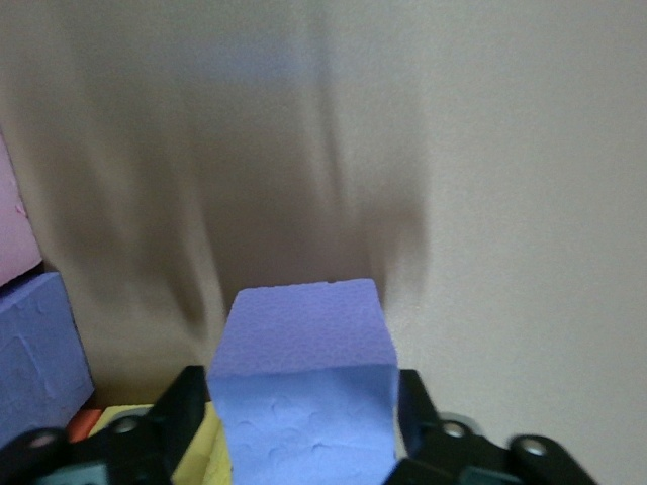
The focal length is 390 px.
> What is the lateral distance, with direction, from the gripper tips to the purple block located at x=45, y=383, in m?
left 0.102
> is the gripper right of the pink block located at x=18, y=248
Yes.
